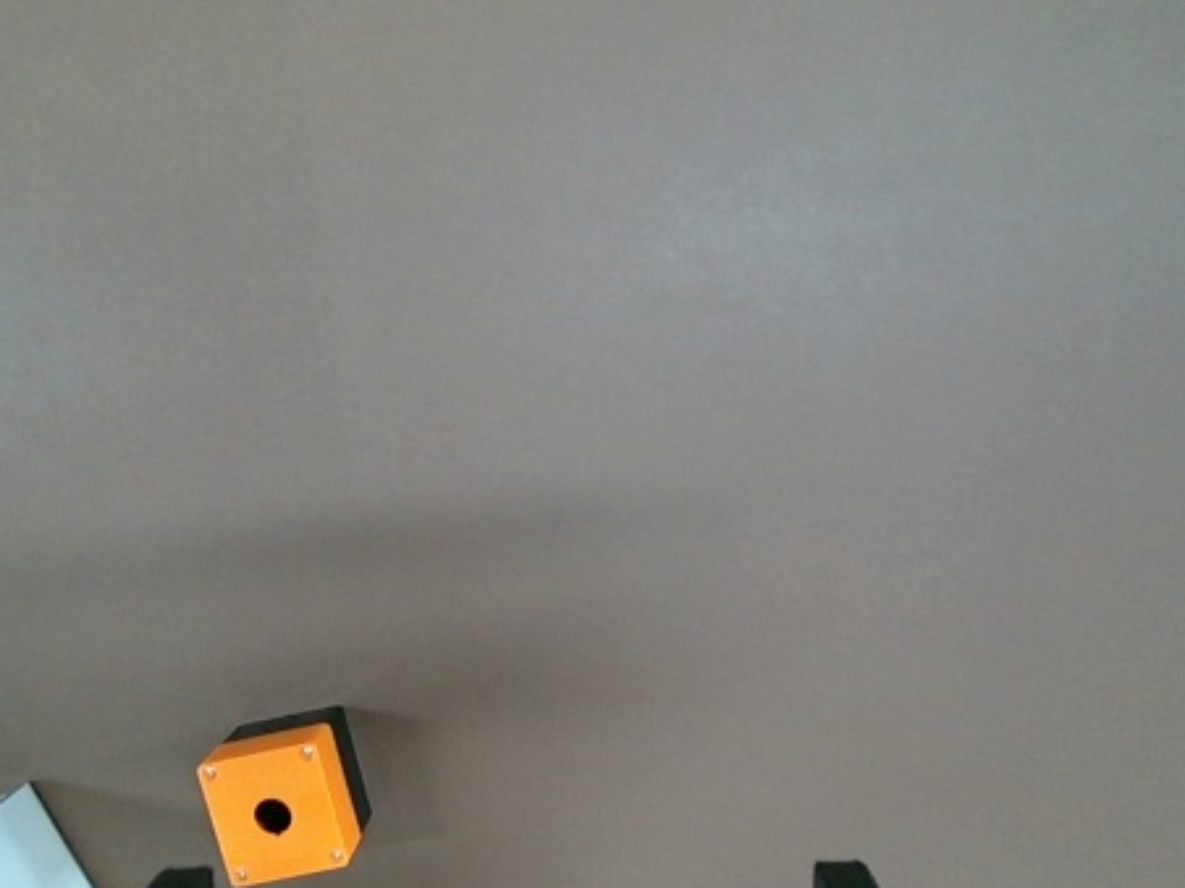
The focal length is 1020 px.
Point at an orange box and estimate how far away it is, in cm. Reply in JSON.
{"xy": [281, 787], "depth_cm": 58.6}
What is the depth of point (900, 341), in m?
0.593
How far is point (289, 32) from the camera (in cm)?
57.3
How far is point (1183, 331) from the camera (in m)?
0.588
